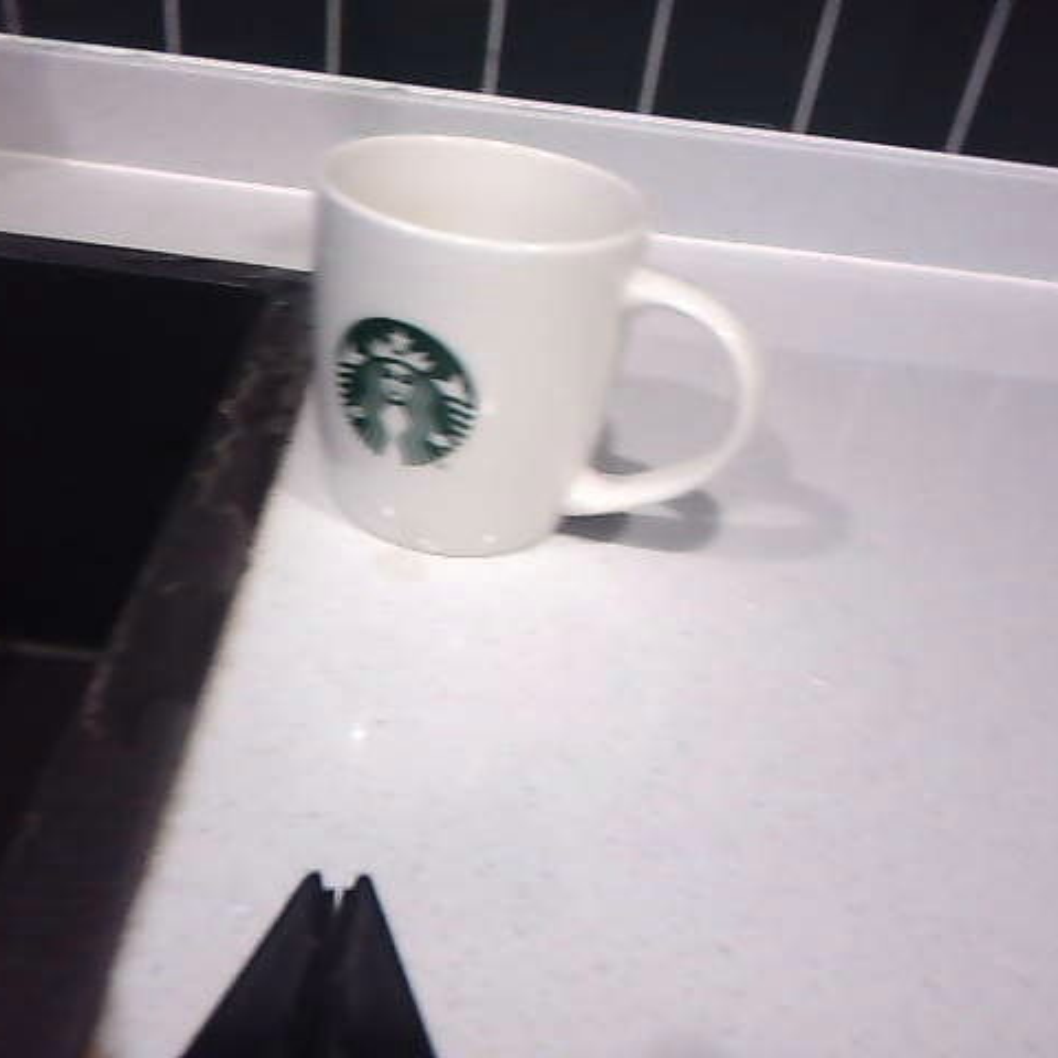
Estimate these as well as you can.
I'm curious how wide the mug at pixel <481, 276> is. Answer: About 11.0 centimetres
